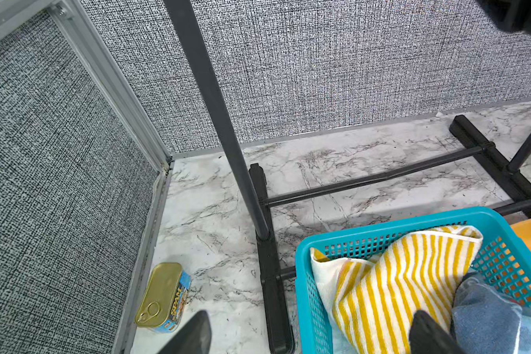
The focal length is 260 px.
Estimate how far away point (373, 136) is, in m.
0.698
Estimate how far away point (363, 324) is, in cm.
35.2
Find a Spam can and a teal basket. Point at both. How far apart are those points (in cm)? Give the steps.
Spam can: at (159, 311), depth ≈ 41.4 cm
Teal basket: at (507, 264), depth ≈ 41.2 cm
Offset across the image ≈ 55.0 cm
Depth offset = 41.4 - 41.2 = 0.2 cm
Distance = √(offset across the image² + depth offset²) = √(55.0² + 0.2²) = 55.0 cm
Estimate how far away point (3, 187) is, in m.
0.359
